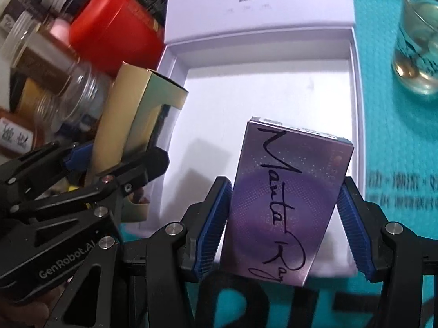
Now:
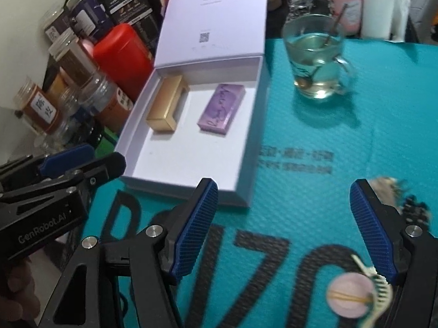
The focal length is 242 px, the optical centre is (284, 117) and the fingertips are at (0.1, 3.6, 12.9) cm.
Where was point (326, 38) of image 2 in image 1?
out of view
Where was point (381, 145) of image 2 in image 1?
out of view
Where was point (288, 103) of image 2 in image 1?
[388, 100]
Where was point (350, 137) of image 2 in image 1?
out of view
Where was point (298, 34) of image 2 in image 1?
out of view
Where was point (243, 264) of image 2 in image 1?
out of view
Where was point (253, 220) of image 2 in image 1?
[358, 279]
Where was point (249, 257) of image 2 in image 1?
[351, 322]
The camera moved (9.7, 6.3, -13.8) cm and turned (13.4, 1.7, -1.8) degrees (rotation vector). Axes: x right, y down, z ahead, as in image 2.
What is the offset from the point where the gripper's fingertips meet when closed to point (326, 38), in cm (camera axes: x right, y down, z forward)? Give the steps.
Match in image 1: out of view, so can't triangulate
Depth by eye ≈ 33.8 cm
Right of the camera ≈ 6.3 cm
Down from the camera ≈ -11.7 cm
Offset = (right, down, depth) - fingertips = (6.3, -11.7, 33.8) - (0.1, 3.6, 12.9) = (6.2, -15.3, 20.9) cm
Between the fingers? no
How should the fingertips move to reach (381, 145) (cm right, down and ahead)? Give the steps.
Match in image 1: out of view, so can't triangulate
Depth by eye ≈ 31.3 cm
Right of the camera ≈ 13.4 cm
Down from the camera ≈ 3.9 cm
Offset = (right, down, depth) - fingertips = (13.4, 3.9, 31.3) - (0.1, 3.6, 12.9) = (13.3, 0.3, 18.4) cm
Between the fingers? no
